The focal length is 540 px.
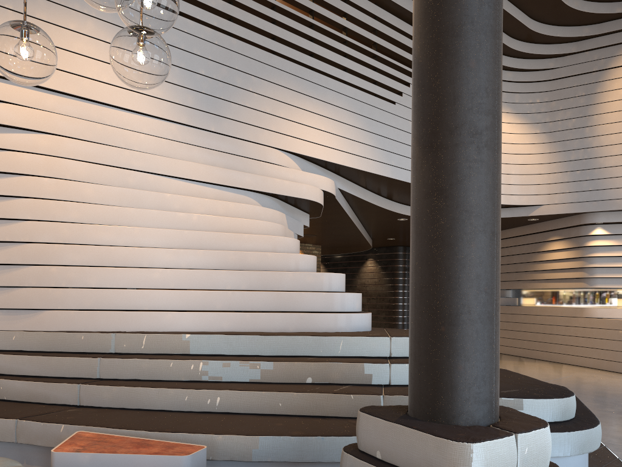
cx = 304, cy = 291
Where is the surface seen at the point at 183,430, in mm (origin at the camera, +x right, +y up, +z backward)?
(-759, -864, -3341)

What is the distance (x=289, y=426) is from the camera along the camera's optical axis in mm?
3472

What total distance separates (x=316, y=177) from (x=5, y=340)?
377cm

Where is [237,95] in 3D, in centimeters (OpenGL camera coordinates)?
(-71, 206, -566)

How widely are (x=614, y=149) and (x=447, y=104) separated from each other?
26.8 feet

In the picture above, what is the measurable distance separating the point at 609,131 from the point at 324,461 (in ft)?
27.1

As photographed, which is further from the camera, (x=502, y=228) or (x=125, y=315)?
(x=502, y=228)

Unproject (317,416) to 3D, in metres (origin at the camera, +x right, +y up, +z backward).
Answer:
(0.09, -0.88, -3.75)

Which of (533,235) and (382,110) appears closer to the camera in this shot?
(382,110)

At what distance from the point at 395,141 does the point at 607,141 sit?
13.0 ft

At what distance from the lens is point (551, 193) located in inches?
366

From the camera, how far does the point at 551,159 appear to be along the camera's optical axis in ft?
30.5

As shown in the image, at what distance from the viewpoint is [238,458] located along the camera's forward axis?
326cm

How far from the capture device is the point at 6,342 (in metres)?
4.34

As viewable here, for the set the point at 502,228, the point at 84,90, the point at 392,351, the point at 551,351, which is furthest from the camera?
the point at 502,228

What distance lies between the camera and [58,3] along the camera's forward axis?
4422mm

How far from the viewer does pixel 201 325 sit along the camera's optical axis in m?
4.42

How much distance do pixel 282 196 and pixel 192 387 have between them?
9.51 feet

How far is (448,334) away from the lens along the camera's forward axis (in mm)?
2135

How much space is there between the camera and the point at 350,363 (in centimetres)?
400

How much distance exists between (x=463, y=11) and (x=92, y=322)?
3515 mm

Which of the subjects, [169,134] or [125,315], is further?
[169,134]

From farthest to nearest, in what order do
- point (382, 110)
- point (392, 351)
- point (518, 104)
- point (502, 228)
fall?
point (502, 228) → point (518, 104) → point (382, 110) → point (392, 351)
